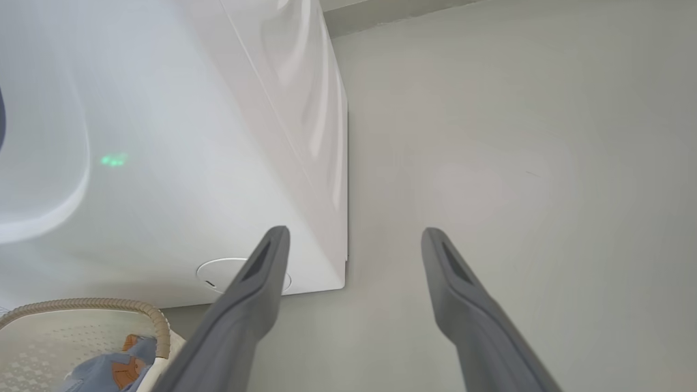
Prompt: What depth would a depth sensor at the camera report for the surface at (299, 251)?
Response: 33.7 cm

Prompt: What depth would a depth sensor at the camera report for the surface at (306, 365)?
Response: 39.2 cm

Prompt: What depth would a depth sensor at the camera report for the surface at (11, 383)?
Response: 37.9 cm

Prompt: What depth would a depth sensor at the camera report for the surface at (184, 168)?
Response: 24.0 cm

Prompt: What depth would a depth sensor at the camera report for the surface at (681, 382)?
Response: 29.5 cm

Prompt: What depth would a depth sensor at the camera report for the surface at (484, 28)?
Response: 72.8 cm

